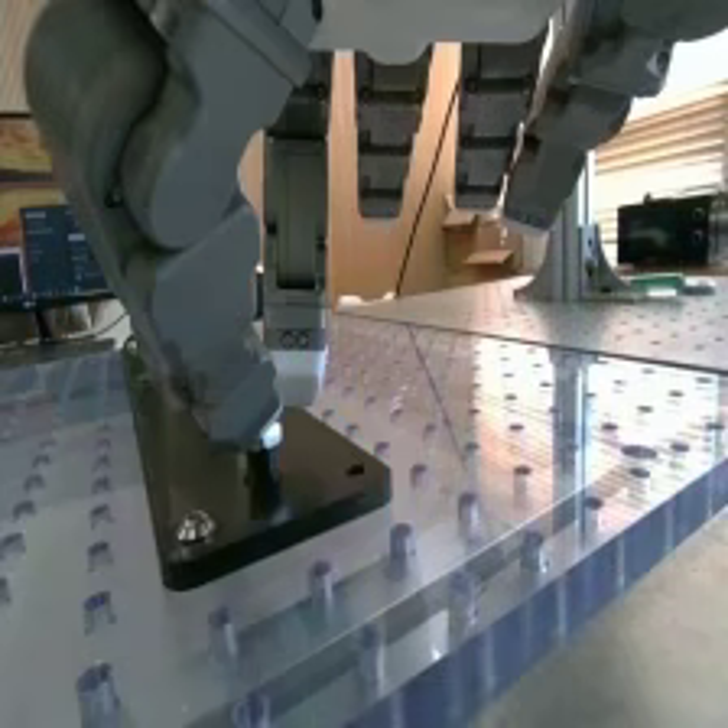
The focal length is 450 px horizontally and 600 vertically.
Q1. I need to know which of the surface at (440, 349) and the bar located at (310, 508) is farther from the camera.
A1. The surface at (440, 349), I'd say.

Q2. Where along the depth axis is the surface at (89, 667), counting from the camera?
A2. Roughly 0.090 meters from the viewpoint.

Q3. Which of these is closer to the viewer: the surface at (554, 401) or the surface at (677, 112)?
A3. the surface at (554, 401)

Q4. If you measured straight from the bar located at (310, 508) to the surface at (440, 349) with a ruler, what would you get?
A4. Approximately 0.213 meters.

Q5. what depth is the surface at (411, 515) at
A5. Around 0.130 meters.

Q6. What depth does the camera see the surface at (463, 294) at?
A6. About 0.623 meters from the camera.

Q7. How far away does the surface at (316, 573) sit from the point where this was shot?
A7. Around 0.108 meters.

